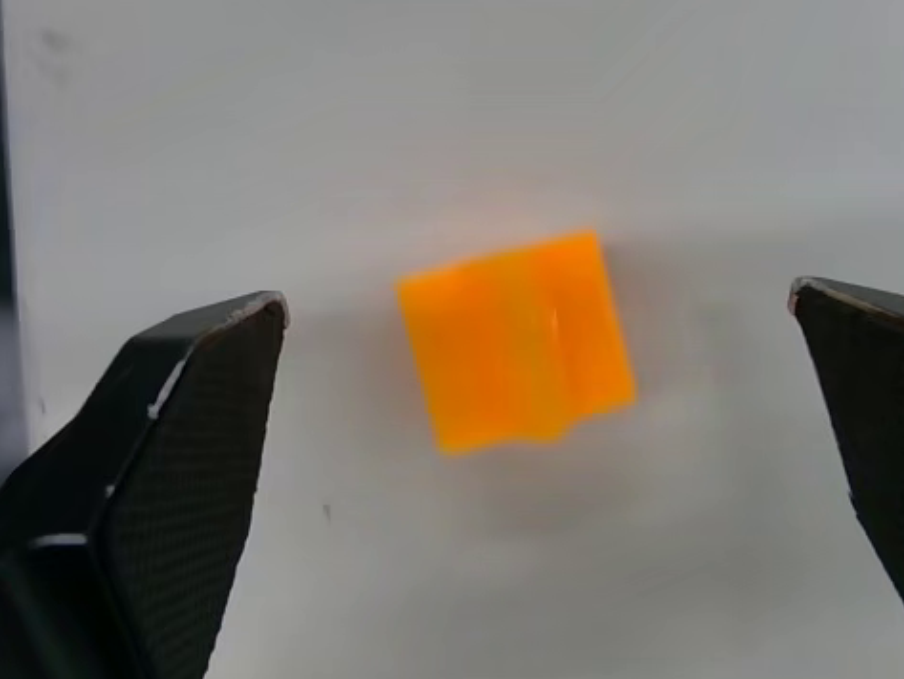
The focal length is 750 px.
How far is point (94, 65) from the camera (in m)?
0.131
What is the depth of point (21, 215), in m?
0.128
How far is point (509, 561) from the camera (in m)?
0.117
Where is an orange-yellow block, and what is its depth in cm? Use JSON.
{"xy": [518, 347], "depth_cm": 11.2}
